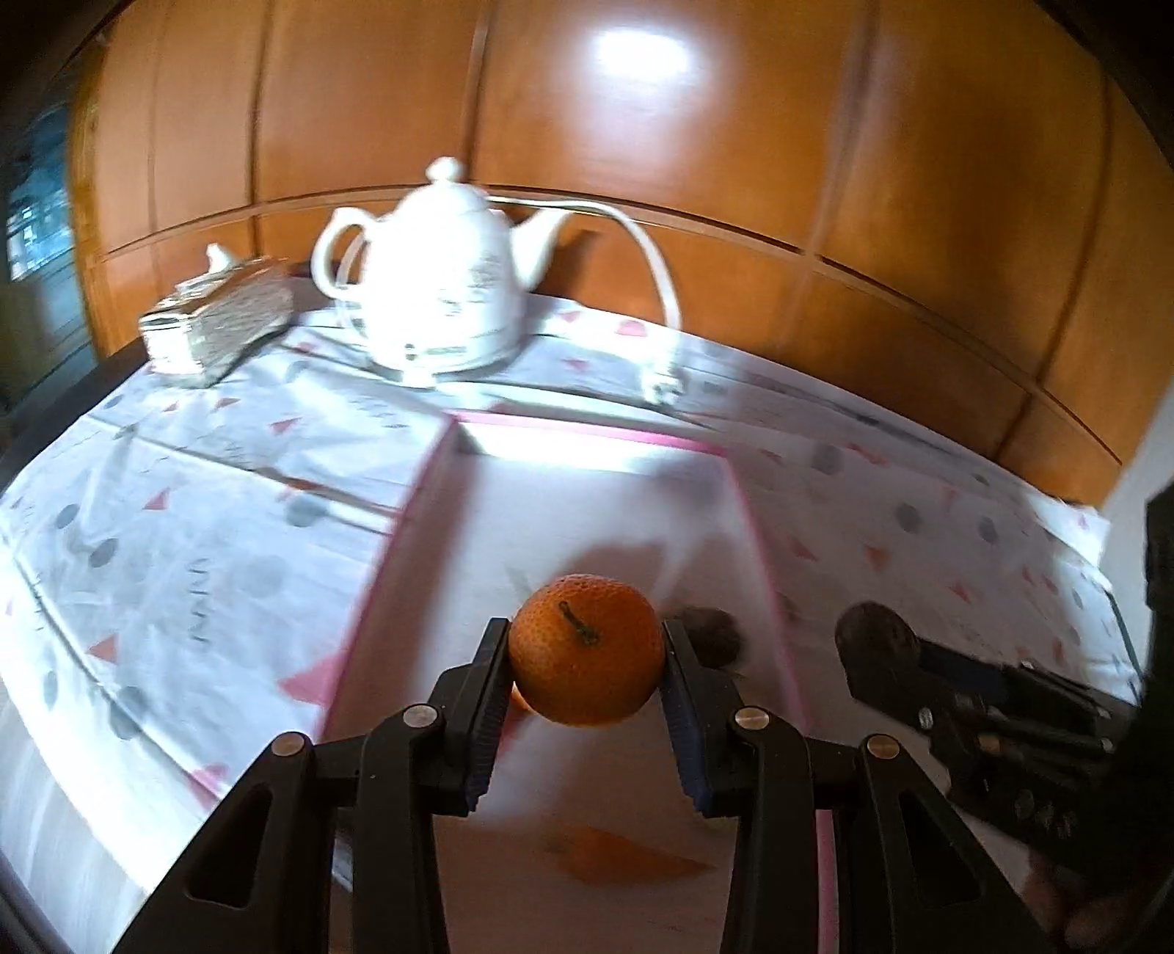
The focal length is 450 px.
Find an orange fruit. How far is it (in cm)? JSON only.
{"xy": [585, 641], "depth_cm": 9.8}
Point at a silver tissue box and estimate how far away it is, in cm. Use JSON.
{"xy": [218, 323], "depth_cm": 32.7}
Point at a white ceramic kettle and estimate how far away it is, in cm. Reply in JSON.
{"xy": [446, 279], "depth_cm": 31.5}
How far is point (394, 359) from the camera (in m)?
0.359
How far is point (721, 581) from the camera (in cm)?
24.7
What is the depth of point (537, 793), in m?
0.152
